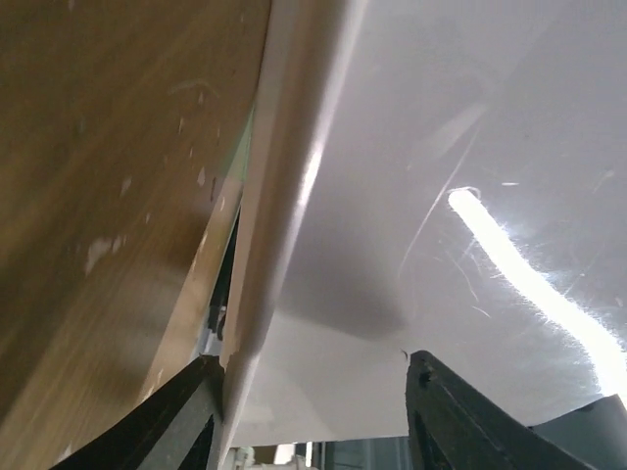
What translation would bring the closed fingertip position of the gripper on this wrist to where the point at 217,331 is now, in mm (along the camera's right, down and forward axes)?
(-112, 74, 356)

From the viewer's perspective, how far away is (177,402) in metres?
0.069

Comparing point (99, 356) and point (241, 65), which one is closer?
point (99, 356)

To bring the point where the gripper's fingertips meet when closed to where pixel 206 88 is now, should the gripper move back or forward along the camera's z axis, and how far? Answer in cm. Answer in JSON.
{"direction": "forward", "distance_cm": 6.4}

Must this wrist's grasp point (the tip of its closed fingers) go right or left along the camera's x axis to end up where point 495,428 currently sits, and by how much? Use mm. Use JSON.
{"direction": "right", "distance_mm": 27}

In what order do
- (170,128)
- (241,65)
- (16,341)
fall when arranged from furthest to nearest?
(241,65), (170,128), (16,341)

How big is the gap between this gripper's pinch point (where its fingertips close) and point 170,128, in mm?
90

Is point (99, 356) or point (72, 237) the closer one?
point (72, 237)

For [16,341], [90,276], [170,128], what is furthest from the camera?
[170,128]

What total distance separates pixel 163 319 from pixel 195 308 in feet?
0.398

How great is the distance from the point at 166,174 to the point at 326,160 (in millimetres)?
81

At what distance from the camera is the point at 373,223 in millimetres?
86

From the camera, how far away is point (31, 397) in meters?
0.075

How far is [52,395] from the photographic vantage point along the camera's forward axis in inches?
3.30

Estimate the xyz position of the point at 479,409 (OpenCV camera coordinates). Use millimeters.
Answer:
(28, 29, 64)

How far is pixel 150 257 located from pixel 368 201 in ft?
0.300

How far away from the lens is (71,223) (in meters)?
0.075

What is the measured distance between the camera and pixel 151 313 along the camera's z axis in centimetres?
16.1

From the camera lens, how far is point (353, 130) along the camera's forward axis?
7.0 cm

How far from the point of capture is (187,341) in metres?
0.307

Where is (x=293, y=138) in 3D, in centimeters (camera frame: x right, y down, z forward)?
(-0.3, -1.8, 6.7)

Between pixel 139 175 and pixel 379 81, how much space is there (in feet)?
0.241

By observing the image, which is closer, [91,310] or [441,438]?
[441,438]

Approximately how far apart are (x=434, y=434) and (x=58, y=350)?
0.081m

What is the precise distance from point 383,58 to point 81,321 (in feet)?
0.287

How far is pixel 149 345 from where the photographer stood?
17.1cm

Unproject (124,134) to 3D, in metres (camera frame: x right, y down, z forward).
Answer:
(-0.044, -0.025, 0.090)
